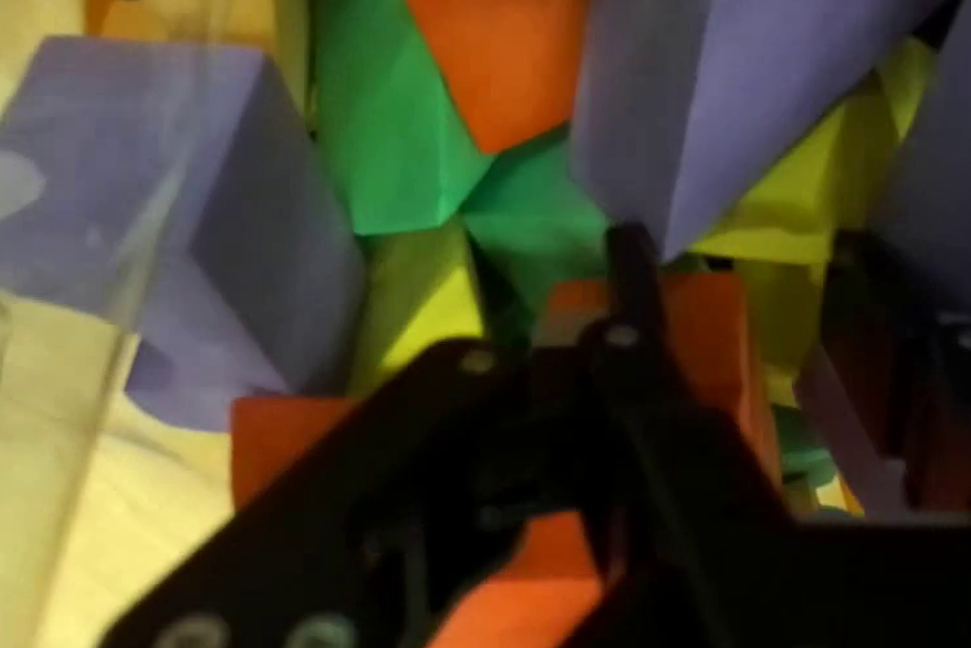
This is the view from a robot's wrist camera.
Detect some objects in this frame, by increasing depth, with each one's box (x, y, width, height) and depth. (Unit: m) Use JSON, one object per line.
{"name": "yellow foam block", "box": [691, 79, 203, 186], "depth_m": 0.163}
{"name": "green foam block", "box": [462, 127, 146, 189], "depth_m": 0.176}

